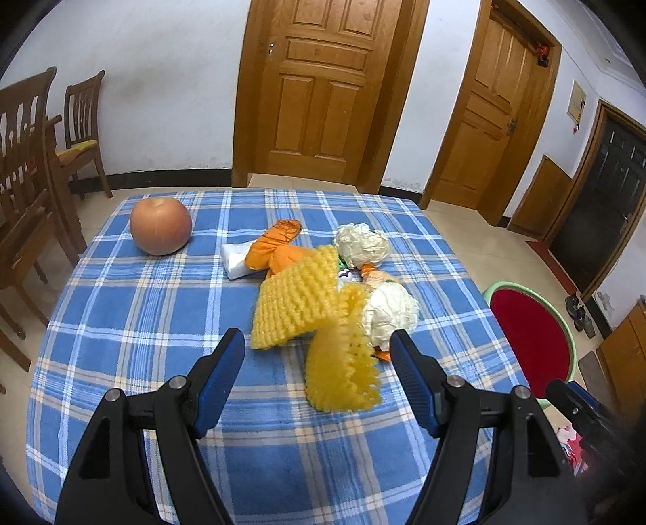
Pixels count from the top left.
Out of the blue checked tablecloth at (x=141, y=315) and the apple at (x=160, y=225), the one further from the camera is the apple.
The distance separating the orange wrapper at (x=277, y=242) and the spot at (x=311, y=263) is roughly 7.0 centimeters.
The distance from the camera to the spot at (x=355, y=165) comes out to 170.2 centimeters.
